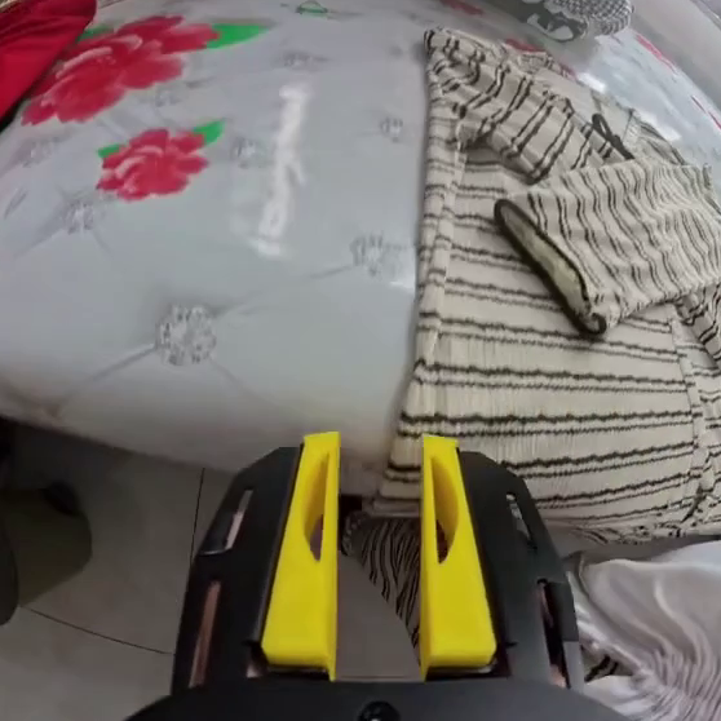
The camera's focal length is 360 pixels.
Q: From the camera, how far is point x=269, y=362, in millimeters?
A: 201 millimeters
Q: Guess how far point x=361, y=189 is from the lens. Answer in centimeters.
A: 25.7 centimeters
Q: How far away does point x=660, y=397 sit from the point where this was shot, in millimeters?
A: 255 millimeters
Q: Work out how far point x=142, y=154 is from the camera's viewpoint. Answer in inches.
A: 9.5 inches
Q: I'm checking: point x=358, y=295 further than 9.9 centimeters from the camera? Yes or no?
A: yes
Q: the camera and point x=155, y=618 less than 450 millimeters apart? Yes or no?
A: no
